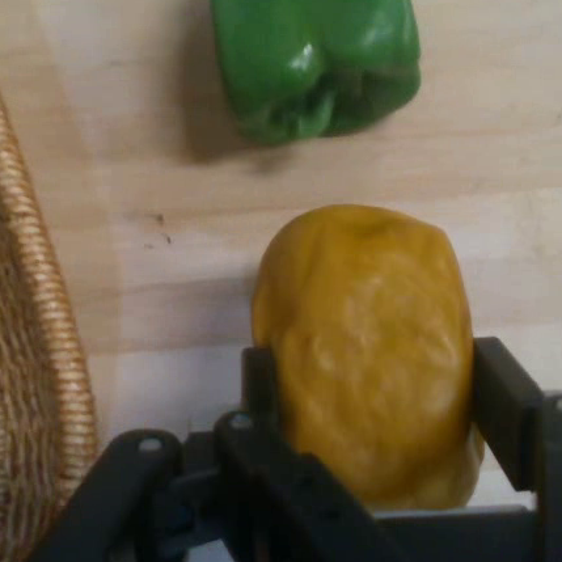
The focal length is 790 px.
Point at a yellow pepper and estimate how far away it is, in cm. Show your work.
Location: (360, 312)
Endpoints: (277, 368), (472, 348)
Span in the image = sqrt((472 - 277)^2 + (368 - 348)^2) = 196 px
Physical span: about 4.2 cm
Depth = focal length * physical span / span in the image = 790 * 4.2 / 196 = 16.9 cm
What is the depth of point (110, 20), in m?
0.31
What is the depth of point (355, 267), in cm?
17.7
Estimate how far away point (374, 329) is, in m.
0.17
